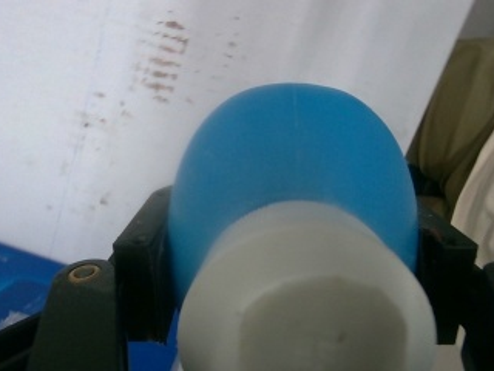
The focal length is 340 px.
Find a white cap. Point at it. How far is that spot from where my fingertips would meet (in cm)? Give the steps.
Where the fingertips would meet: pixel (276, 205), depth ≈ 11.2 cm
White cap: pixel (306, 300), depth ≈ 5.5 cm
Forward = object depth - fingertip depth = 5.5 - 11.2 = -5.7 cm
Right of the fingertips ≈ 0.0 cm
Down from the fingertips ≈ 1.2 cm
Distance = √(forward² + right² + down²) = √((-5.7)² + 0.0² + 1.2²) = 5.8 cm
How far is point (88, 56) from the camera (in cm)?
30.9
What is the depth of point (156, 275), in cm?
7.8
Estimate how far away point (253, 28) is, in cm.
29.6
